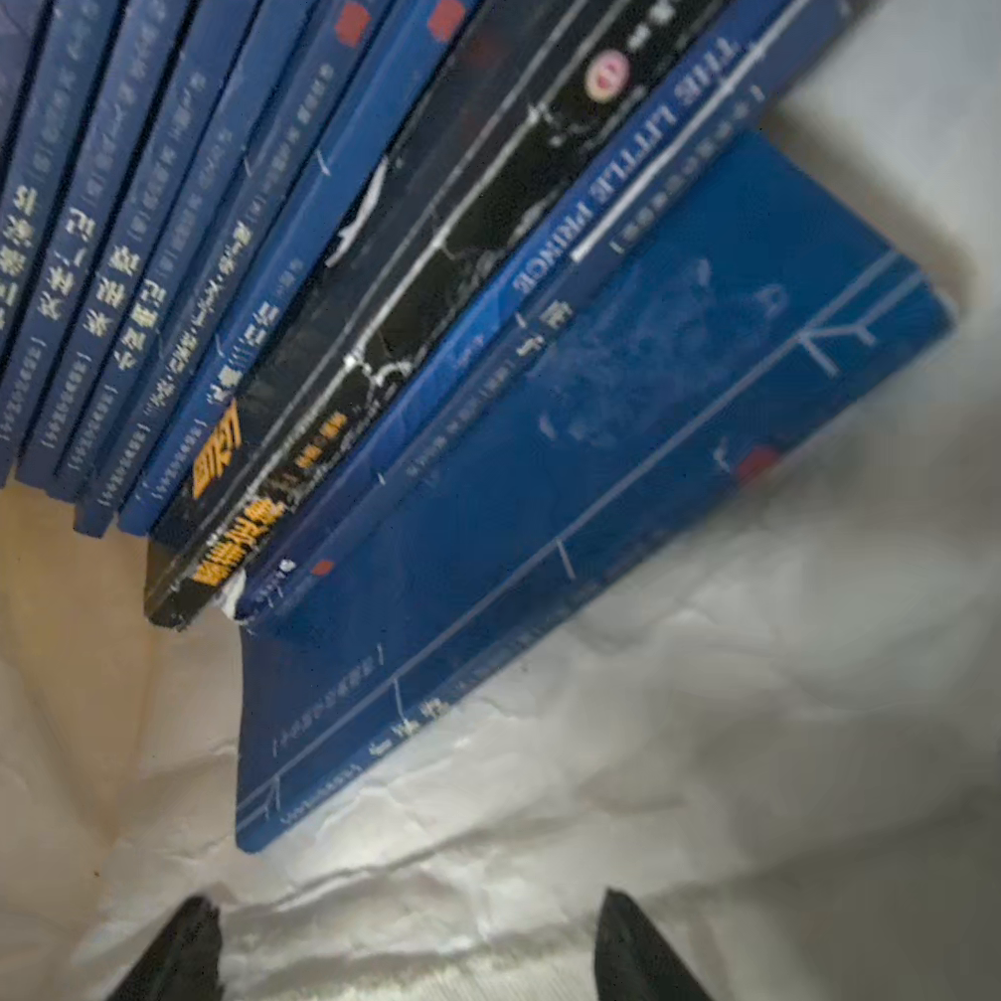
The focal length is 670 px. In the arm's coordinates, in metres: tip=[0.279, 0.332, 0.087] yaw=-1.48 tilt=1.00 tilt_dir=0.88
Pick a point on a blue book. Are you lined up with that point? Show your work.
Blue book: pixel (760, 315)
Spot straight below the gripper: (609, 864)
Offset right in the image ≈ 0.039 m
Offset up in the image ≈ 0.087 m
Image right, in the arm's axes = (cos(yaw), sin(yaw)) = (cos(-1.48), sin(-1.48)) = (0.091, -0.996)
Image up, in the arm's axes = (-sin(yaw), cos(yaw)) = (0.996, 0.091)
Move = offset right × image right + offset up × image up = 0.039 × (0.091, -0.996) + 0.087 × (0.996, 0.091) = (0.090, -0.031) m
Target = tip + move = (0.279, 0.332) + (0.090, -0.031) = (0.369, 0.301) m
Distance to move = √(0.090² + (-0.031)²) = 0.095 m
Lined up (within 0.02 m)? 0.095 ≥ 0.02, so no
